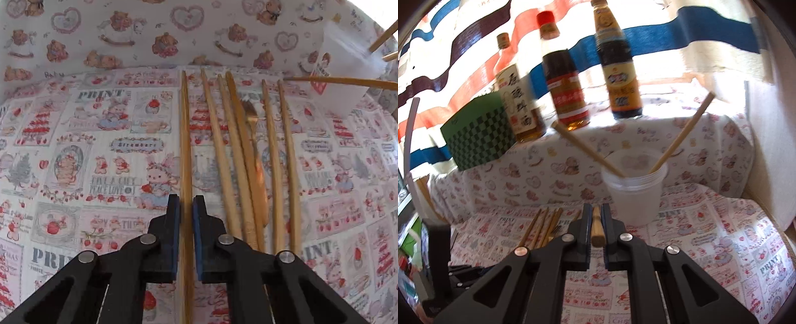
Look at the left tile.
Checking: how far is the single bamboo chopstick near column 185, row 134 from my camera right now? Answer in a sentence.
Answer:
Its depth is about 16.5 cm.
Checking: how far is the golden fork near column 251, row 124 from my camera right now? Answer in a sentence.
Answer:
Its depth is about 17.3 cm.
Checking: how far is the cloth-covered ledge wall near column 151, row 14 from my camera right now? Answer in a sentence.
Answer:
Its depth is about 15.8 cm.
Checking: how far is the spot at pixel column 164, row 18 from my camera right now? Answer in a sentence.
Answer:
Its depth is about 16.4 cm.
Checking: how far is the spot at pixel column 114, row 67 from my camera right now? Answer in a sentence.
Answer:
Its depth is about 20.5 cm.
Checking: how far is the cup near column 342, row 72 from my camera right now? Answer in a sentence.
Answer:
Its depth is about 16.2 cm.
Let me know the depth of the spot at pixel column 140, row 62. Answer in a sentence.
Answer:
I'd say 20.7 cm.
Which of the spot at pixel column 154, row 279 and the spot at pixel column 135, row 43 is at the greater distance from the camera? Tell me briefly.
Answer:
The spot at pixel column 135, row 43, I'd say.
